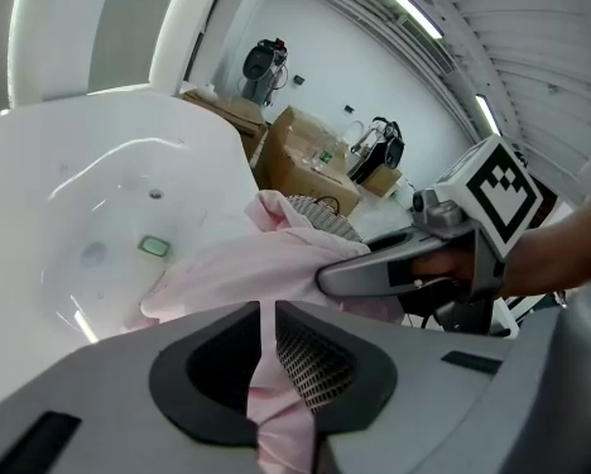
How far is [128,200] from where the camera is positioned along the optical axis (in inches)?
23.69

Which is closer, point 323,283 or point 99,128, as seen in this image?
point 323,283

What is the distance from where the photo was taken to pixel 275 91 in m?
2.27

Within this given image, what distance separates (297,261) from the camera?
17.0 cm

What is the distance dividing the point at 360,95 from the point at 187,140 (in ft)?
11.31

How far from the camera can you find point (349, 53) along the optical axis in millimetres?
2320

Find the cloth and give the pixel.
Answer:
[275,384]

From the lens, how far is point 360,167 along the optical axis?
2988 millimetres

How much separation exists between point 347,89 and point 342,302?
3815 mm

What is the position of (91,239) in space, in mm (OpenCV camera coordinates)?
(-667, 36, 423)

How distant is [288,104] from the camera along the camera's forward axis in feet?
9.29

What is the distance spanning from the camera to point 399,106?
3.03 m

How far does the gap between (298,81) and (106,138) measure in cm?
318.9

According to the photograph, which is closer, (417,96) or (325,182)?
(325,182)

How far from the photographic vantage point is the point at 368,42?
2.19 meters

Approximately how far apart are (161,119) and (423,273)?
1.03m

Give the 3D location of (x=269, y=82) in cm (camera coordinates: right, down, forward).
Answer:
(-27.0, -192.2, 189.9)

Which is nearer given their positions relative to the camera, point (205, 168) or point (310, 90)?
point (205, 168)
